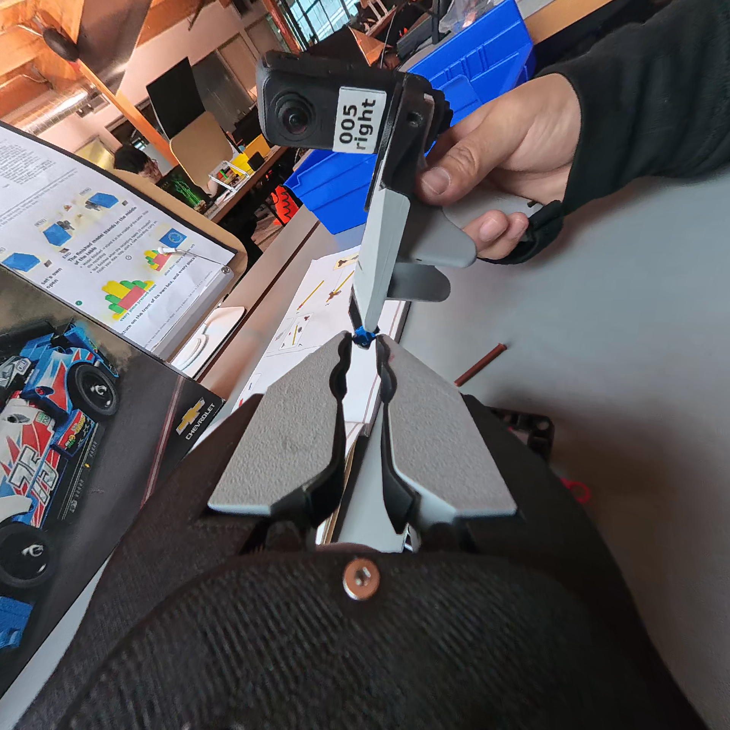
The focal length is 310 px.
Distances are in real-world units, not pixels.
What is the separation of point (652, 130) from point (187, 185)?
213.2 cm

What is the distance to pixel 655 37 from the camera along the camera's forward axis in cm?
15.1

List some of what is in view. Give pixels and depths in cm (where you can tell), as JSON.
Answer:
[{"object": "small blue gear", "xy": [364, 340], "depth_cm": 14.4}, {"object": "brown axle", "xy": [480, 364], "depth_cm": 19.9}, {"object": "blue bin", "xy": [454, 79]}]

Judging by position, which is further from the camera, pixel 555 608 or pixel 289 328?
pixel 289 328

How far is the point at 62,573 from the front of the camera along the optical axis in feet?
0.939

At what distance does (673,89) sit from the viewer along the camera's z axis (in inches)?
6.04

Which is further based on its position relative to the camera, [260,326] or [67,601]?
[260,326]

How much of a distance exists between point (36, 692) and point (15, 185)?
0.555 m

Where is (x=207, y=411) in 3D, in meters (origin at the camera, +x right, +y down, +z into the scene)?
(-0.184, 0.054, 0.357)

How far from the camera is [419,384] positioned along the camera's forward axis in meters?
0.099

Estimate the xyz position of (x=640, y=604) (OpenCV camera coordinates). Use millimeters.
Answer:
(98, 85, 109)

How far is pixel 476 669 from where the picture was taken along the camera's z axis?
0.041m

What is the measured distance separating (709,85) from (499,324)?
148mm

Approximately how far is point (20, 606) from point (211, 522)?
387 mm

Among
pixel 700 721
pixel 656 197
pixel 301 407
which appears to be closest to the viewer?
pixel 700 721

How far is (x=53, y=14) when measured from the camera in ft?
13.899

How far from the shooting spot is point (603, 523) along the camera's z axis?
12.6cm

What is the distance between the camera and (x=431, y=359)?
0.230 meters
